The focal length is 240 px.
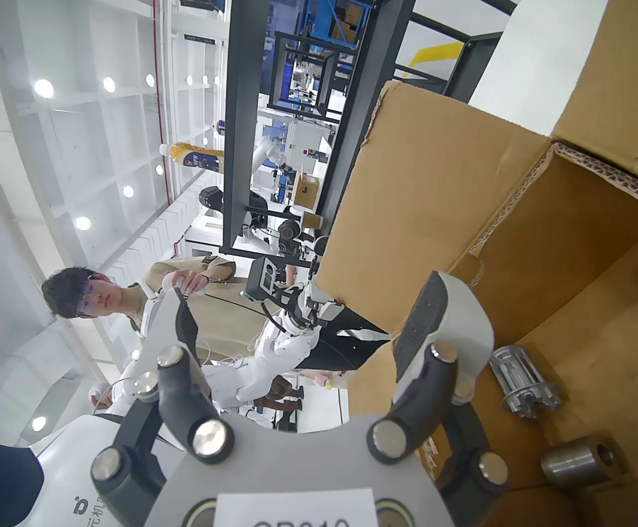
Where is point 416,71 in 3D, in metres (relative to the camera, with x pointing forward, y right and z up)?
(1.236, 0.559, 1.048)

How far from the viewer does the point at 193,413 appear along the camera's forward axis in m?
0.064

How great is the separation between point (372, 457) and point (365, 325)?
36.81 inches

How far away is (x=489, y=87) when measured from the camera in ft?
1.282

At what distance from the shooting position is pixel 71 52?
2.920 meters

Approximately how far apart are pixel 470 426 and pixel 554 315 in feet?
0.890

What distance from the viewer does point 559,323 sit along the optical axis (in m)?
0.241

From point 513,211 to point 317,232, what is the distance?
2.659 feet

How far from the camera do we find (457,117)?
15.3 centimetres

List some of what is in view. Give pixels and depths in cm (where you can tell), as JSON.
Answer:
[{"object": "plain steel sleeve", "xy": [583, 462]}, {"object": "ribbed cage-like cylinder", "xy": [523, 380], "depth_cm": 22.6}]

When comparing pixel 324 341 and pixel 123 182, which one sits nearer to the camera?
pixel 324 341

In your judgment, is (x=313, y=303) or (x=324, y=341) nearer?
(x=313, y=303)

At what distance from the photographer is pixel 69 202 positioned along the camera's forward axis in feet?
11.527

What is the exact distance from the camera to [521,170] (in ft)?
0.493

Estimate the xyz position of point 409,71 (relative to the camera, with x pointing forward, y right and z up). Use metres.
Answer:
(1.234, 0.517, 1.044)

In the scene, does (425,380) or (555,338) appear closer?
(425,380)

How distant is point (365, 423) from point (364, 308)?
0.744 feet

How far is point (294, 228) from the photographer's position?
1.356 metres
